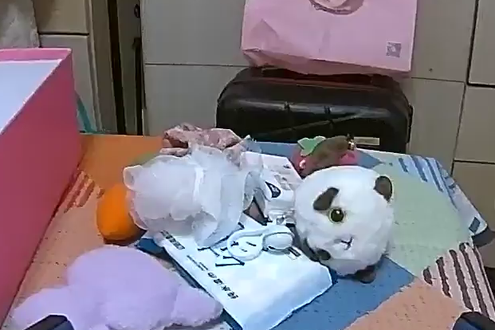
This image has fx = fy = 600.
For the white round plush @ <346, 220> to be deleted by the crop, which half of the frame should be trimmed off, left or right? right
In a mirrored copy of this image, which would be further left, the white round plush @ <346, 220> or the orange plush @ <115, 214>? the white round plush
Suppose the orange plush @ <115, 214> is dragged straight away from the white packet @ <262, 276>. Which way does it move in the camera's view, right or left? left
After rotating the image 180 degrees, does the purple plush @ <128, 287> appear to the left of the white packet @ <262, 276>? no
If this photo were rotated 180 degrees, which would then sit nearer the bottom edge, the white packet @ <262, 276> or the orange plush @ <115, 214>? the orange plush
